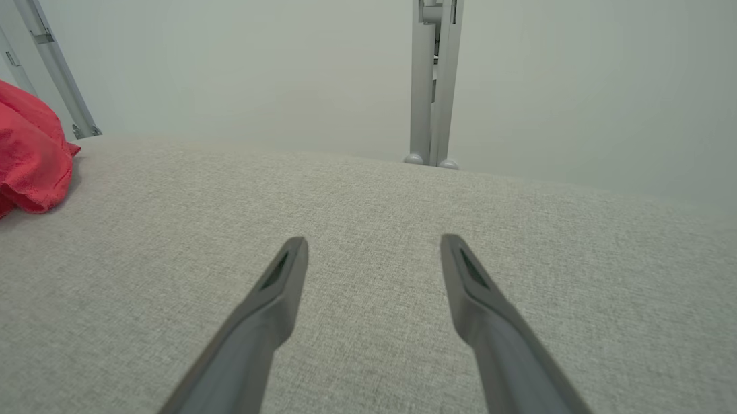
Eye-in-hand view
Input: Estimate the depth separation of pixel (429, 151) relative to pixel (19, 396).
A) 98.1 cm
B) 188.7 cm
C) 363.1 cm
D) 51.0 cm
Output: D) 51.0 cm
Input: Estimate the depth separation of pixel (110, 63) relative to pixel (145, 316).
A) 100.2 cm
B) 65.7 cm
Output: B) 65.7 cm
Input: Estimate the depth separation of pixel (295, 135) relative to pixel (454, 375).
A) 26.7 cm
B) 40.1 cm
C) 60.2 cm
Output: C) 60.2 cm
Input: Pixel (110, 63) from pixel (454, 375), distance?
A) 194.4 cm
B) 60.2 cm
C) 108.2 cm
D) 33.5 cm
Output: C) 108.2 cm
Input: Need depth of pixel (441, 363) from the camera.
A) 3.8 cm
B) 28.9 cm
C) 7.5 cm
D) 14.7 cm
Output: D) 14.7 cm
Input: how far is pixel (429, 151) from pixel (19, 396) in real life
A) 127.6 cm
B) 61.5 cm
Output: B) 61.5 cm
